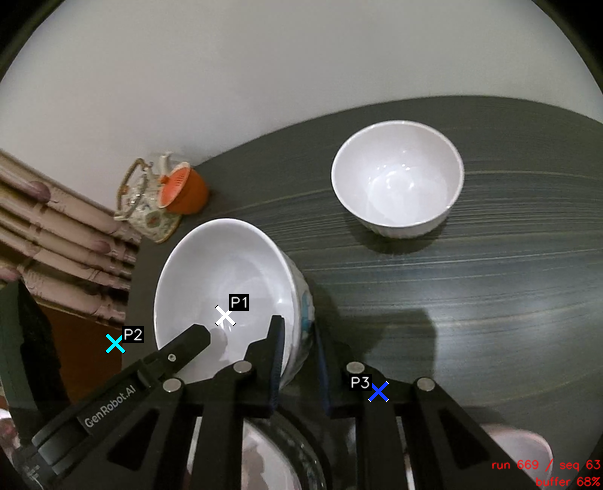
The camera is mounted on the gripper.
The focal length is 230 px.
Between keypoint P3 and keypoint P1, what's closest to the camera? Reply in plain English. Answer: Keypoint P3, I think.
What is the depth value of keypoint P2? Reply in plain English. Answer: 26.2 in.
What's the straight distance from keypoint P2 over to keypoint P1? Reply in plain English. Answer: Approximately 35.0 in.
